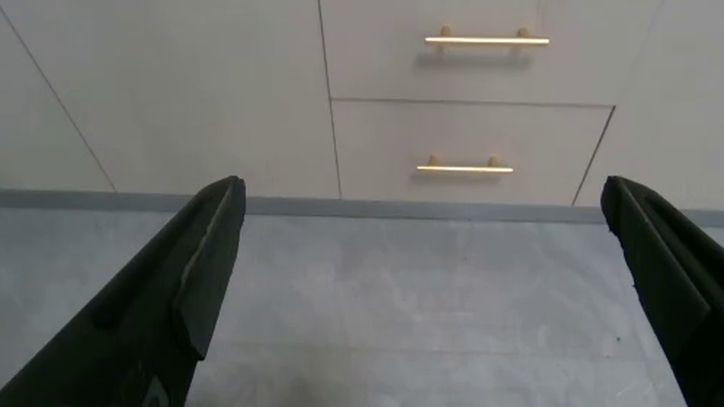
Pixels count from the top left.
Q1. Could you estimate how far the spot at pixel column 10, row 297 is from the camera?
A1. Approx. 32.3 inches.

Q2. Looking at this photo, is the spot at pixel column 385, row 80 or the spot at pixel column 577, row 16 farther from where the picture was taken?
A2. The spot at pixel column 385, row 80.

Q3. depth from camera for the spot at pixel column 73, row 108
A3. Approx. 29.0 inches.

Q4. What depth does the camera see the spot at pixel column 124, row 176 at?
A4. Approx. 33.9 inches.

Q5. How far would I have to move to get from the spot at pixel column 29, row 348 to the spot at pixel column 385, row 80 in a straight line?
A5. Approx. 26.8 inches.

Q6. Give the depth of the spot at pixel column 29, row 348 relative to the camera.
A6. Approx. 30.0 inches.

Q7. How far from the camera would you say the spot at pixel column 512, row 313 is?
A7. Approx. 28.6 inches.

